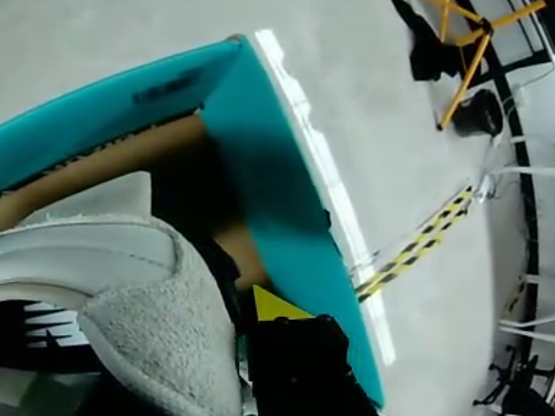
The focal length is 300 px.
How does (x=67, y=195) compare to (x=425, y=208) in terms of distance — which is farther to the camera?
(x=425, y=208)

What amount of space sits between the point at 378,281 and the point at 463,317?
98.3cm

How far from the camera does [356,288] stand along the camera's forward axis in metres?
1.337

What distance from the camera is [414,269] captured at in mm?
1487

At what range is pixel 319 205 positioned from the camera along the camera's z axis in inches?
6.38

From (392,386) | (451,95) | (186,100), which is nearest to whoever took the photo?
(186,100)

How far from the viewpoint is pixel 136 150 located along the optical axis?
0.257 metres

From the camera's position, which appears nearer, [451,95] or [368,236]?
[368,236]

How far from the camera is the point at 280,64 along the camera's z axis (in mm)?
1161

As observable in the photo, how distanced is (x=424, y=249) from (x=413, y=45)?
45.40 inches

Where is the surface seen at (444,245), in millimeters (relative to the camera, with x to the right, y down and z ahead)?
(982, 234, 1586)

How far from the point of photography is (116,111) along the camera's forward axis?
16.0 centimetres

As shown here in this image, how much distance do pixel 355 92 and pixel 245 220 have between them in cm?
121.3

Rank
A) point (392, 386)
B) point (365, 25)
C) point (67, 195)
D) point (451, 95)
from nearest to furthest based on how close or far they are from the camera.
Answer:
point (67, 195)
point (365, 25)
point (392, 386)
point (451, 95)

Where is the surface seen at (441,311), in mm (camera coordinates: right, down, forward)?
(1031, 650, 1619)

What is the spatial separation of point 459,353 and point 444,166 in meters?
1.360

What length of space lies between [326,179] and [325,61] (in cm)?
53.0

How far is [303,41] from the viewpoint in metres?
1.201

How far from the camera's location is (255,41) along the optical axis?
111.6cm

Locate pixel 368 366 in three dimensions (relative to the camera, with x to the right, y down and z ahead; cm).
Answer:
(6.9, 11.4, 19.3)

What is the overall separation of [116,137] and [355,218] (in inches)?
47.23

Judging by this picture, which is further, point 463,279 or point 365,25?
point 463,279

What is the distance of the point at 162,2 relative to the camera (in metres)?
0.952
